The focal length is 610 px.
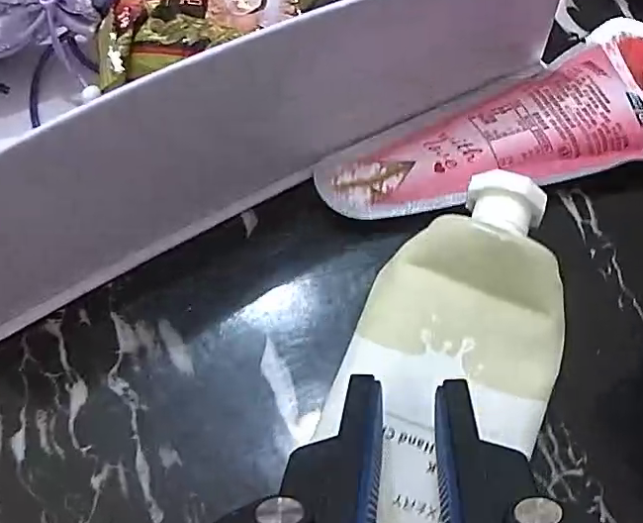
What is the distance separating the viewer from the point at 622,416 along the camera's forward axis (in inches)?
5.57

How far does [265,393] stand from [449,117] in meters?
0.104

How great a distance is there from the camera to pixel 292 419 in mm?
146

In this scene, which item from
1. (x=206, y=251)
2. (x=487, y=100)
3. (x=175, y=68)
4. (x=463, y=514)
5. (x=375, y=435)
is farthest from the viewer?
(x=487, y=100)

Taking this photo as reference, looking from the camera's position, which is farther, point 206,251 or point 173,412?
point 206,251

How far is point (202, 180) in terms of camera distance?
0.522 feet

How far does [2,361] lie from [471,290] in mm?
129

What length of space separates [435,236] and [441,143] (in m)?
0.045

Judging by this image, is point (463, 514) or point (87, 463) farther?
point (87, 463)

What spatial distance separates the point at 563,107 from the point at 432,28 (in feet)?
0.183

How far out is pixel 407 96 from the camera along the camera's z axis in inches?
7.00

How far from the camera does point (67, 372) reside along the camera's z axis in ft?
0.500

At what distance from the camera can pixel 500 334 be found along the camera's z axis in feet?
0.450

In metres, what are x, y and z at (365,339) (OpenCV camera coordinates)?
(0.010, 0.018, 0.141)

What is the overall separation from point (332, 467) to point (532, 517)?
3.2 cm

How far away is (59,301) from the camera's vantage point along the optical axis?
0.160 m

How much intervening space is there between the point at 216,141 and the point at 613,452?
5.07 inches

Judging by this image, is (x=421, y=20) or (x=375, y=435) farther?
(x=421, y=20)

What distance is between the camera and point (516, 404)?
131 mm

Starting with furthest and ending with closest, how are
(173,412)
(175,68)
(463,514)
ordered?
1. (173,412)
2. (175,68)
3. (463,514)

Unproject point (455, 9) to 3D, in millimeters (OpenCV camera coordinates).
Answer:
(37, -71, 158)

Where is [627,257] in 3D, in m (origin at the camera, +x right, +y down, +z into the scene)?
(0.091, -0.001, 0.166)

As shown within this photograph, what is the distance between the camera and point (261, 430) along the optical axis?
14.4cm
